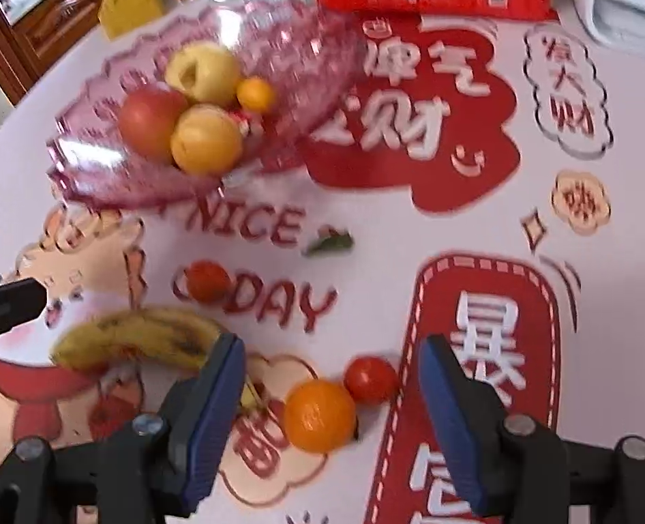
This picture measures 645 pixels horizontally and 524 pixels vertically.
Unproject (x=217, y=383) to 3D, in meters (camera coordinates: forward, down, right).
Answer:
(0.097, 0.030, -0.026)

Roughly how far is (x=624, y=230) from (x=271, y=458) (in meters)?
0.282

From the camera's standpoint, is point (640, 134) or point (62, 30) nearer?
point (640, 134)

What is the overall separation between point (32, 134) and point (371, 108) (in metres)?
0.445

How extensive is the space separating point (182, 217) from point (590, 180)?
322mm

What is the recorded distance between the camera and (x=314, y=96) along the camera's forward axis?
0.325 m

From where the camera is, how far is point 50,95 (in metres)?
0.489

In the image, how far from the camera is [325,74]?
0.318m

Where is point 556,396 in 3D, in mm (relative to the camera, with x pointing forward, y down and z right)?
(203, 79, 133)

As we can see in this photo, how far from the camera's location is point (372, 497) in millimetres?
196

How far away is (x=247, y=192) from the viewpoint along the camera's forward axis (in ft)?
1.036

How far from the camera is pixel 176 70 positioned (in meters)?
0.328

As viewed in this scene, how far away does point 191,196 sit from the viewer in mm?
229

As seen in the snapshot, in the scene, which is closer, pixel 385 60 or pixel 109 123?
pixel 109 123

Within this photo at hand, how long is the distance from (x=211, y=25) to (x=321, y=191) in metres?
0.235

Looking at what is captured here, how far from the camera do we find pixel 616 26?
1.098 feet

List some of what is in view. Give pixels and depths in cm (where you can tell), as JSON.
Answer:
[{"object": "spotted banana", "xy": [140, 336], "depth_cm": 22.9}, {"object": "yellow apple", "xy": [202, 73], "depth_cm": 32.4}, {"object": "pink glass bowl", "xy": [85, 175]}, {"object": "yellow box", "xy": [131, 5], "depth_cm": 50.8}, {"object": "small mandarin", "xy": [257, 95], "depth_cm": 33.6}, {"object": "red apple", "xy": [150, 121], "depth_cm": 29.6}]

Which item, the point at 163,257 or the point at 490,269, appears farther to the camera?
the point at 163,257
